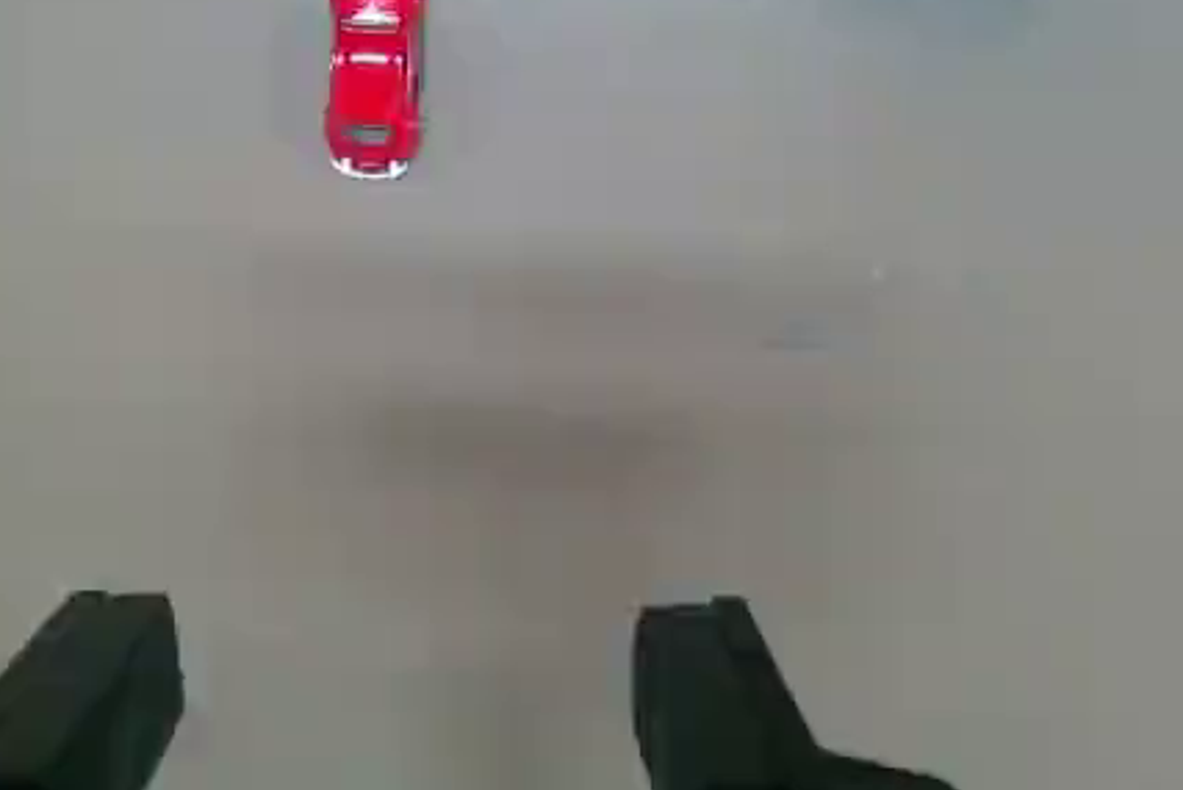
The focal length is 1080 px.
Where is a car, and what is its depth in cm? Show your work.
Pixel: (375, 59)
Endpoints: (332, 58), (423, 60)
Size in pixels = sqrt((423 - 332)^2 + (60 - 58)^2) = 91 px
Actual size ≈ 4.4 cm
Depth = focal length * actual size / size in pixels = 1080 * 4.4 / 91 = 52.2 cm
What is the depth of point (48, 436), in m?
0.585
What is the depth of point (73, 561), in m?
0.599
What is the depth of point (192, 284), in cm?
56.5
